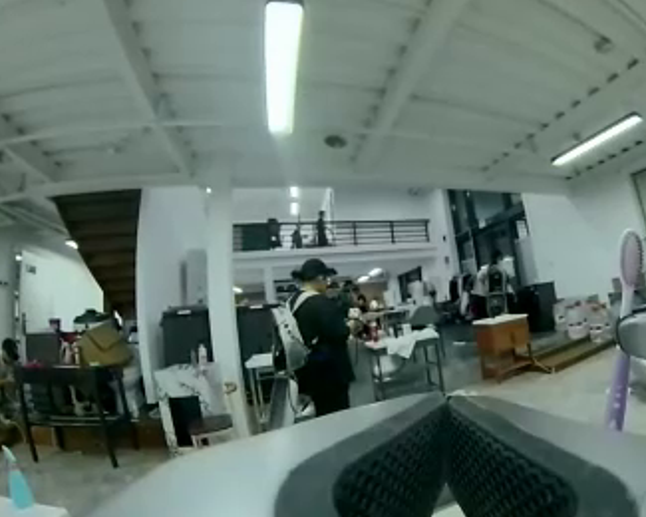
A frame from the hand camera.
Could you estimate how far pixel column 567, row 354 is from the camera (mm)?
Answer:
2820 mm
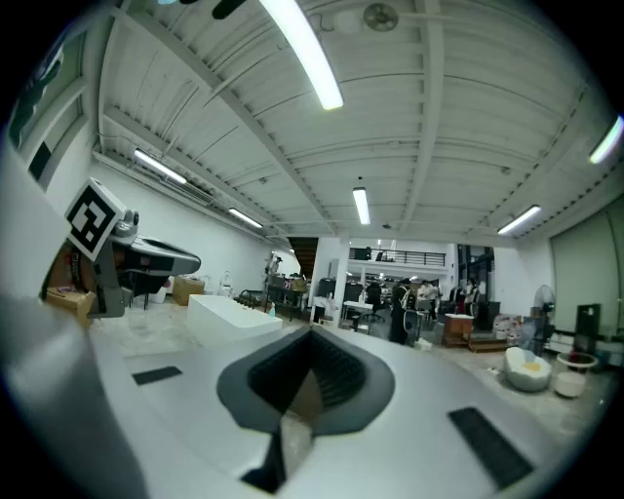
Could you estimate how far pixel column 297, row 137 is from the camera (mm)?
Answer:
1598 mm
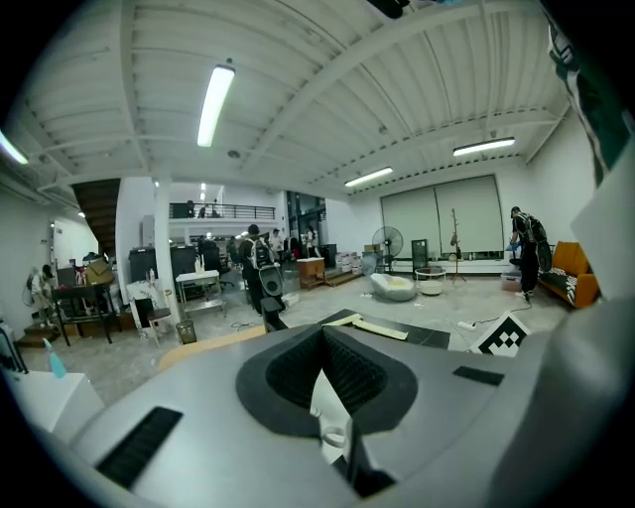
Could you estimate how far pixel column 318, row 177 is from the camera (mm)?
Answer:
3660 mm
